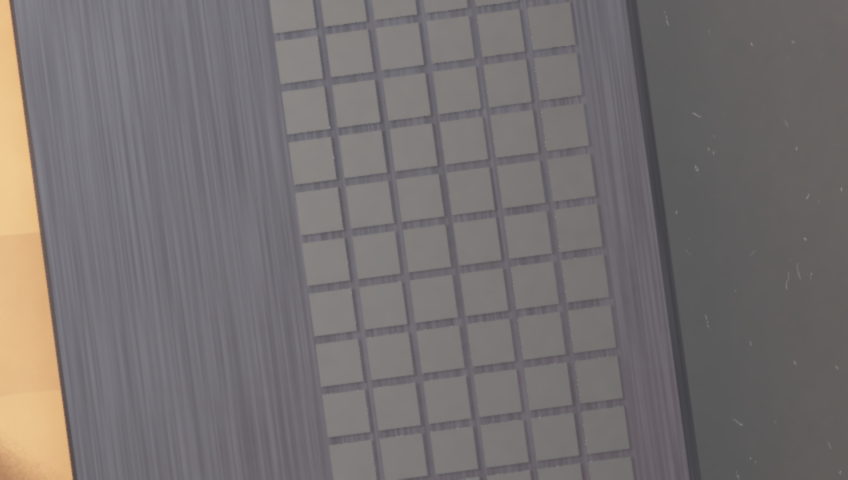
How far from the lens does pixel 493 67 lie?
3.844 feet

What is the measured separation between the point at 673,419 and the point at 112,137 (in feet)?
0.77

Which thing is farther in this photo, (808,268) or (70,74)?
(70,74)

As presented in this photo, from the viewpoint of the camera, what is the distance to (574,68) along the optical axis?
1.17 m

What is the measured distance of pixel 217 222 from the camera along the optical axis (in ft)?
3.85

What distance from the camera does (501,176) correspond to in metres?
1.17

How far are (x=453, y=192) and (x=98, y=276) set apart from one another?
13.6 cm

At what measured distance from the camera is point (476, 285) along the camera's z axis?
117.1 cm

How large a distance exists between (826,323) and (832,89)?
0.08 metres

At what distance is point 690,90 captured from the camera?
1.14m

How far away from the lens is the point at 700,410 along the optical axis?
3.797 feet

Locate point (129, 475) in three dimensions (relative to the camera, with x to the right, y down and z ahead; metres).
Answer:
(-0.110, 0.088, 1.171)

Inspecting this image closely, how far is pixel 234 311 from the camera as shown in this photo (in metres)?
1.17

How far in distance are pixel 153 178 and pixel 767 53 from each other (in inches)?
9.43

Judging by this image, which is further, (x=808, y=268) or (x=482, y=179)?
(x=482, y=179)

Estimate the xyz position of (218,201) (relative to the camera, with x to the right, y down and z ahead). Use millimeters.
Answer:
(-77, -14, 1172)

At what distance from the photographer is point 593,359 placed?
117.1 centimetres

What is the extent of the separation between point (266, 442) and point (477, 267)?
10.2 cm

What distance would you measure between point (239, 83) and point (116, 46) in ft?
0.16

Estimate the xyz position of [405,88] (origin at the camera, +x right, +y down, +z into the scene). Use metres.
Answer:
(-0.007, -0.057, 1.172)
